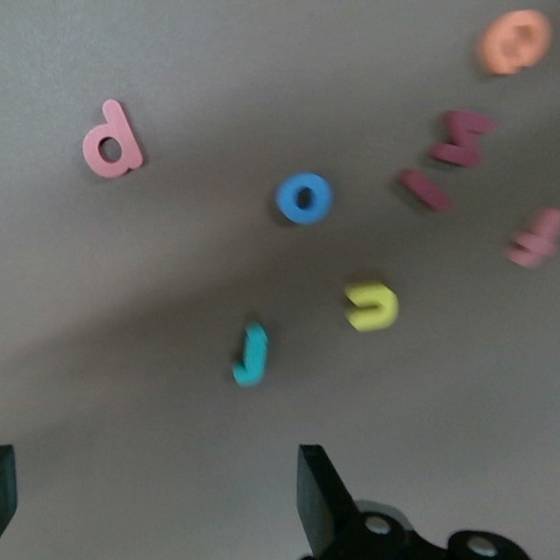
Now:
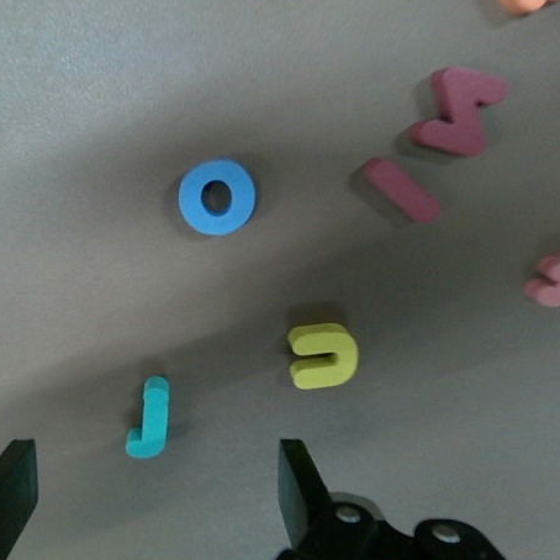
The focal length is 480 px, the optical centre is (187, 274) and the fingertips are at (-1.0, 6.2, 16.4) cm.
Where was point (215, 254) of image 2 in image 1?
[304, 237]
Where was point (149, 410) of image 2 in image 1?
[251, 346]
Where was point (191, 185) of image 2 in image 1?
[288, 191]
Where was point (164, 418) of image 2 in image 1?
[262, 352]
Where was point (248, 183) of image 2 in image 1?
[326, 188]
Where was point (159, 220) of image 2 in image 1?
[266, 215]
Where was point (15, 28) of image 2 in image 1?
[171, 91]
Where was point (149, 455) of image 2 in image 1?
[250, 379]
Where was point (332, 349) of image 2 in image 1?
[380, 302]
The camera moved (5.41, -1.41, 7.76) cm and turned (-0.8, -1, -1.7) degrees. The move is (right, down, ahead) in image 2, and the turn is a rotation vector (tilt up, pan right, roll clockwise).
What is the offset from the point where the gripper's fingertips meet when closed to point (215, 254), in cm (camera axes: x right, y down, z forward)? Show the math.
In image 1: (304, 237)
Lens distortion: small
With the camera's turn undone = (304, 237) rotated by (0.8, 1, 1.7) degrees = (314, 234)
Shift in x = 314 − 215 = 99 px
Pixels from centre = 314 − 187 = 127 px
Depth = (focal length × move right − pixels from centre × move ahead) / shift = (480 × 5.41 − 127 × 7.76) / 99 = (2596.8 − 985.52) / 99 = 1611.28 / 99 = 16.3 cm
Right of the camera = (x − centre x) × depth / focal length = (215 − 187) × 16.3 / 480 = 1.0 cm
Down from the camera = (y − centre y) × depth / focal length = (254 − 274) × 16.3 / 480 = -0.7 cm
Offset = (right, down, depth) − fingertips = (1.0, -0.7, 16.3) − (-1.0, 6.2, 16.4) = (2.0, -6.9, -0.1) cm
Is that point where the fingertips would close? no
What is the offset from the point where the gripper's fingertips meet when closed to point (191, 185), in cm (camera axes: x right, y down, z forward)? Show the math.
In image 1: (288, 191)
Lens distortion: small
With the camera's turn undone = (288, 191) rotated by (0.8, 1, 1.7) degrees = (300, 187)
Shift in x = 300 − 191 = 109 px
Pixels from centre = 300 − 187 = 113 px
Depth = (focal length × move right − pixels from centre × move ahead) / shift = (480 × 5.41 − 113 × 7.76) / 109 = (2596.8 − 876.88) / 109 = 1719.92 / 109 = 15.8 cm
Right of the camera = (x − centre x) × depth / focal length = (191 − 187) × 15.8 / 480 = 0.1 cm
Down from the camera = (y − centre y) × depth / focal length = (185 − 274) × 15.8 / 480 = -2.9 cm
Offset = (right, down, depth) − fingertips = (0.1, -2.9, 15.8) − (-1.0, 6.2, 16.4) = (1.1, -9.1, -0.6) cm
Is that point where the fingertips would close? no
